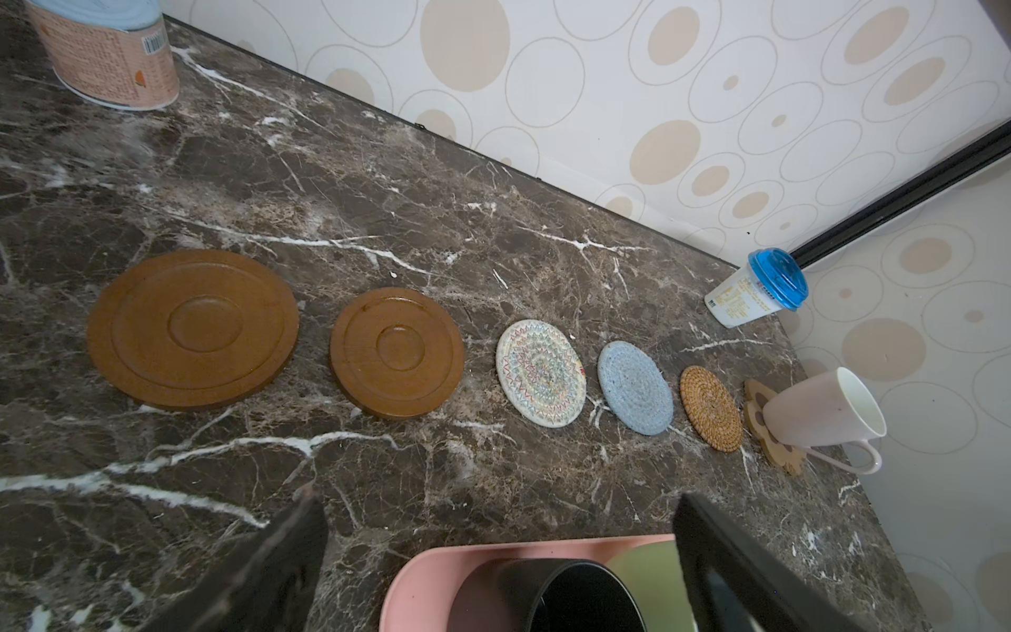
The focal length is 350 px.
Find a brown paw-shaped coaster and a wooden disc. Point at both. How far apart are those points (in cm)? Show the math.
Brown paw-shaped coaster: pixel (784, 455), depth ≈ 48.6 cm
Wooden disc: pixel (195, 319), depth ≈ 23.6 cm
Difference in the image plane ≈ 62.0 cm
Depth difference = 48.6 - 23.6 = 25.0 cm
Straight-line distance = √(difference in the image plane² + depth difference²) = √(62.0² + 25.0²) = 66.9 cm
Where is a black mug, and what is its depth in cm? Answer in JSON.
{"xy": [538, 593], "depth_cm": 17.2}
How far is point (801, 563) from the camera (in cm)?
41.2
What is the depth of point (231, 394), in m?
0.226
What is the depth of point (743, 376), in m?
0.544
